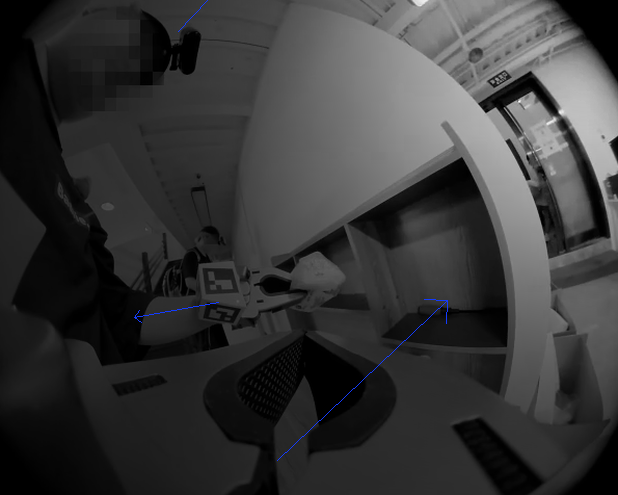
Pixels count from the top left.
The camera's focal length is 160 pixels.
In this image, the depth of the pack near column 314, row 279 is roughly 27 centimetres.
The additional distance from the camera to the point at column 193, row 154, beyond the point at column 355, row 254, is 117 centimetres.
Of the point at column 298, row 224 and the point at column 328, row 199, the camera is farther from the point at column 298, row 224.
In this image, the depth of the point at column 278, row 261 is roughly 86 centimetres.
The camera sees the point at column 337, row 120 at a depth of 46 centimetres.
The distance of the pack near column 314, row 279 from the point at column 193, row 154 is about 224 centimetres.
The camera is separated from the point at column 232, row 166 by 196 centimetres.
